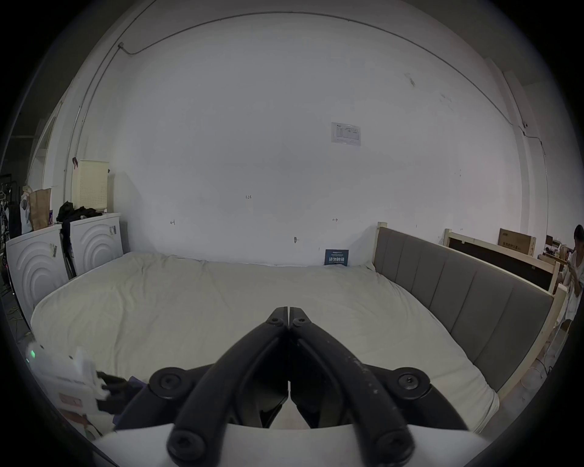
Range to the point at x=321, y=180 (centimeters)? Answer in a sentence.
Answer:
The distance between the lens and the point at x=321, y=180 is 114 cm.
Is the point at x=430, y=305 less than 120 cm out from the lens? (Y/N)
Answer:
Y
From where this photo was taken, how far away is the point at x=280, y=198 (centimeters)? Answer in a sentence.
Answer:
Along the camera's viewing axis, the point at x=280, y=198 is 116 cm out.
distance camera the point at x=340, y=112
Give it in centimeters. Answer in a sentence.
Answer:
The depth of the point at x=340, y=112 is 105 cm.
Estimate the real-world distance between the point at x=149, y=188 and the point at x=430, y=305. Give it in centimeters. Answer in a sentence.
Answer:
The point at x=430, y=305 lies at a distance from the point at x=149, y=188 of about 200 cm.
